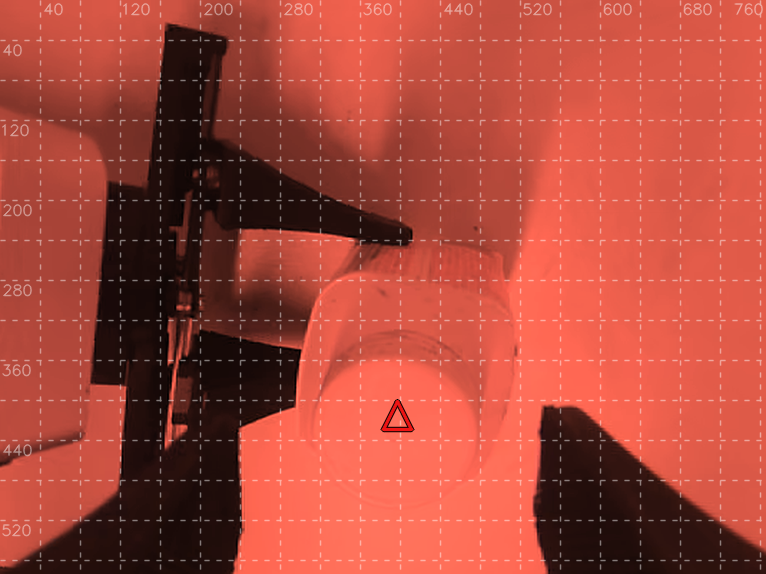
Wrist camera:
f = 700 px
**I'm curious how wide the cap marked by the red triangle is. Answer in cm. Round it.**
4 cm.

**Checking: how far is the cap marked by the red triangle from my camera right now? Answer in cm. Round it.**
16 cm.

